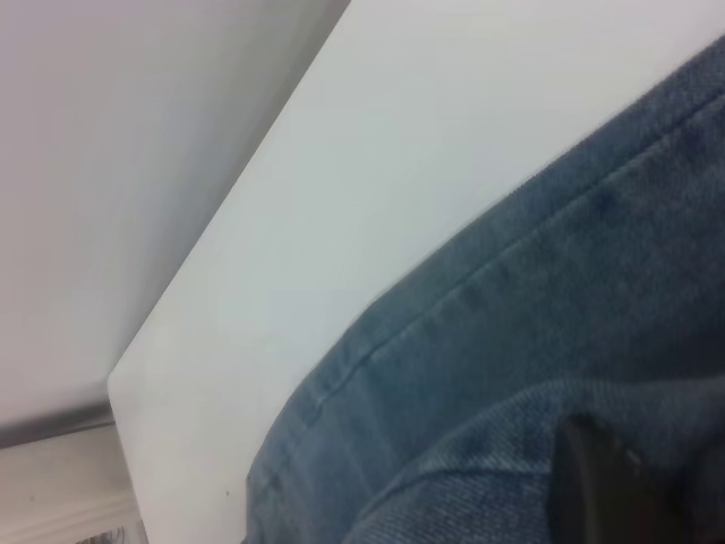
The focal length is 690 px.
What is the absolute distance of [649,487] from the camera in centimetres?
10.0

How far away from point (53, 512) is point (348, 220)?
73.2 centimetres

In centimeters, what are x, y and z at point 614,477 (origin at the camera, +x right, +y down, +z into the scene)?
(3.7, 2.9, 10.0)

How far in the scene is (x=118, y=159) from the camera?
1.369ft

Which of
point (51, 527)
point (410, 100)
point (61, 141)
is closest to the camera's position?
point (410, 100)

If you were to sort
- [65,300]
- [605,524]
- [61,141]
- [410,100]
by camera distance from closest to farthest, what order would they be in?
[605,524], [410,100], [61,141], [65,300]

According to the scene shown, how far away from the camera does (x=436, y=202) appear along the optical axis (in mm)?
263

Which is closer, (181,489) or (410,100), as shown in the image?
(410,100)

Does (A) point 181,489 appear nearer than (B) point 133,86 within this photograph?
No

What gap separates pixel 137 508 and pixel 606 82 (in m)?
0.900

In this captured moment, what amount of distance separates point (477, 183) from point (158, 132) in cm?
23.5

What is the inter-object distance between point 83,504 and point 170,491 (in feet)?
0.920

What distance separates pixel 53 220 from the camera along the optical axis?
0.457m

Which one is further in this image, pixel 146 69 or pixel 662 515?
pixel 146 69

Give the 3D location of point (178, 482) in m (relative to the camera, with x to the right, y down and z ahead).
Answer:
(-0.165, 0.190, 0.645)

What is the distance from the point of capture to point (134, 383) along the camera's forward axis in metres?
0.721

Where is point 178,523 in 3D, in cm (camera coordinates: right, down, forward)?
(-17.2, 23.7, 67.2)

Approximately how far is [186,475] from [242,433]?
0.168 m

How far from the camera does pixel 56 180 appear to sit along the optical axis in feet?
1.364

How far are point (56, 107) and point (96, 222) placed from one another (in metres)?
0.138

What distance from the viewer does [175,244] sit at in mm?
553

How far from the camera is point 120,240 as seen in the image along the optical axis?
0.518 meters

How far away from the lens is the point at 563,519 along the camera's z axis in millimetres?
117
